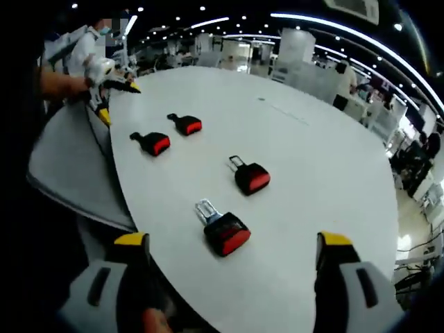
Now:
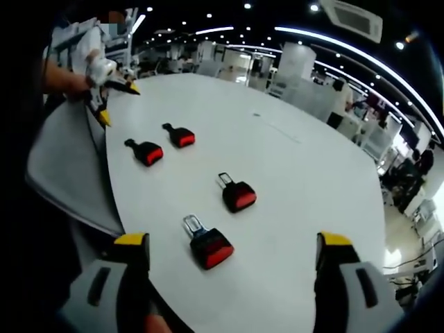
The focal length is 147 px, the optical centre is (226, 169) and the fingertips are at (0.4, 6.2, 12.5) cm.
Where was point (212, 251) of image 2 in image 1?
[227, 237]
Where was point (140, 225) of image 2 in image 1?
[150, 216]
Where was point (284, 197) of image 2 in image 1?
[296, 178]
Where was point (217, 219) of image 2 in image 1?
[231, 203]
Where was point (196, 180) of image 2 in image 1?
[206, 165]
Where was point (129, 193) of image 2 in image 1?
[136, 185]
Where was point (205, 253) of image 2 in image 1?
[221, 239]
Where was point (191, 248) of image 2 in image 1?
[205, 234]
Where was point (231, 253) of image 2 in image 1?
[248, 238]
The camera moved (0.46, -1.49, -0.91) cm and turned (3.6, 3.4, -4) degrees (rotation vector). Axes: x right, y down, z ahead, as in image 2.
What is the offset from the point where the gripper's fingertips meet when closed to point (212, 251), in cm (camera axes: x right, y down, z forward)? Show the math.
Match in image 1: (227, 237)
Lens distortion: too large to triangulate
Depth ≈ 17.3 cm
Right of the camera ≈ -1.9 cm
Down from the camera ≈ 10.8 cm
Offset = (right, down, depth) - fingertips = (-1.9, 10.8, 17.3) - (0.4, 6.2, 12.5) = (-2.3, 4.6, 4.8) cm
Between the fingers? no
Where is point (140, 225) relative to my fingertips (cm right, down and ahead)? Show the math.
Match in image 1: (150, 216)
Lens distortion: too large to triangulate
Depth ≈ 20.3 cm
Right of the camera ≈ -14.4 cm
Down from the camera ≈ 9.4 cm
Offset = (right, down, depth) - fingertips = (-14.4, 9.4, 20.3) - (0.4, 6.2, 12.5) = (-14.8, 3.2, 7.8) cm
Between the fingers? no
